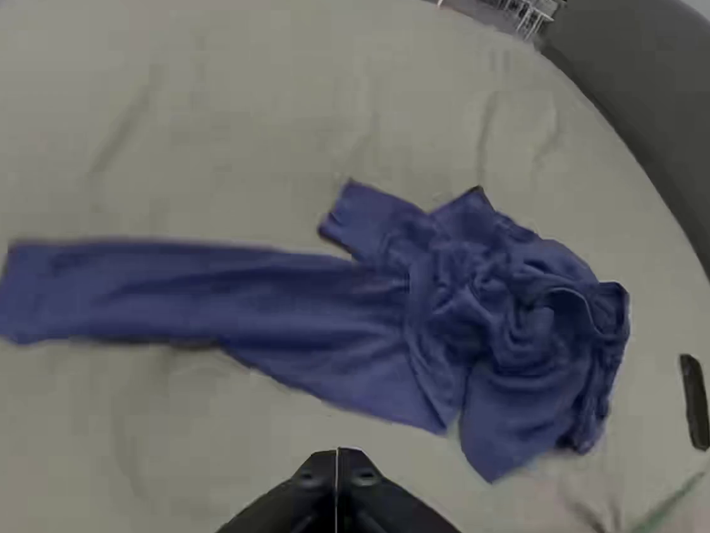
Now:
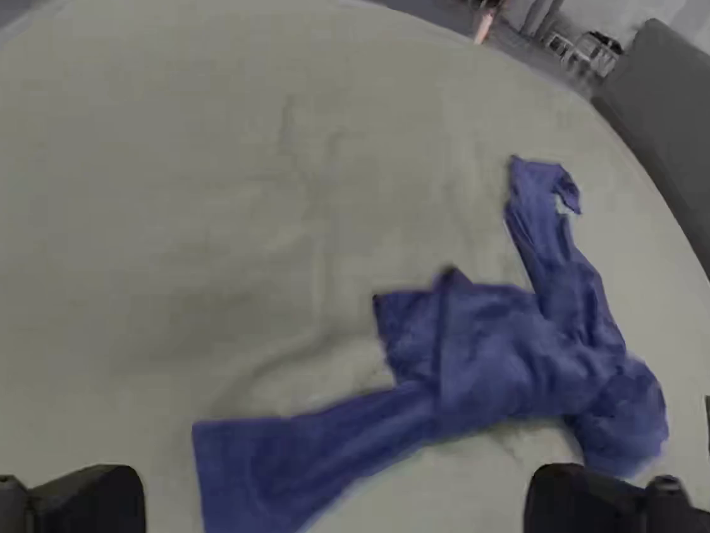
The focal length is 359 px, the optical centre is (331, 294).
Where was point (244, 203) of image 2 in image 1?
[87, 176]
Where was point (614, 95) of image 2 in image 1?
[560, 38]
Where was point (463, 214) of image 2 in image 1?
[342, 156]
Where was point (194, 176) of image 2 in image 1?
[47, 158]
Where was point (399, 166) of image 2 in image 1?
[270, 114]
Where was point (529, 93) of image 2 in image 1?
[462, 39]
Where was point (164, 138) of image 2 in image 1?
[30, 127]
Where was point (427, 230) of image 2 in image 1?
[289, 177]
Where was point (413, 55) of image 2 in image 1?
[323, 9]
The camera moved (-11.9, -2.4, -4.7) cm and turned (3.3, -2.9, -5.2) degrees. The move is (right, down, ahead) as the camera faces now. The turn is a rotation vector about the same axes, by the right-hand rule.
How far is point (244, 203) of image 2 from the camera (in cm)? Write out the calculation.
Match in image 1: (87, 176)
Lens distortion: too large to triangulate
Depth by eye ≈ 33.9 cm
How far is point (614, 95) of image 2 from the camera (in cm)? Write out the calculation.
Match in image 1: (560, 38)
Lens distortion: too large to triangulate
Depth by eye ≈ 97.5 cm
